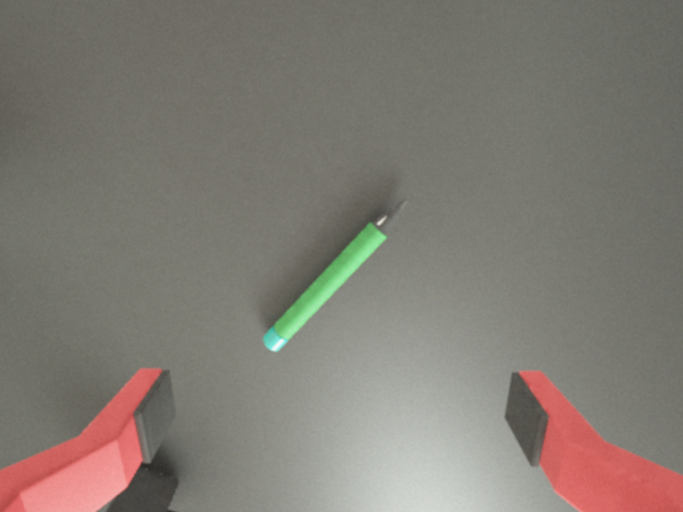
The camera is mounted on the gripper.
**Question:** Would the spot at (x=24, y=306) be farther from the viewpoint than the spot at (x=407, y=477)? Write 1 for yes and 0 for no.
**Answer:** 0

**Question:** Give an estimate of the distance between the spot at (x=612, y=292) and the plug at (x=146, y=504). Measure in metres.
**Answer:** 0.234 metres

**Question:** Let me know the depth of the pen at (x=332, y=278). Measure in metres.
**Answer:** 0.165 metres

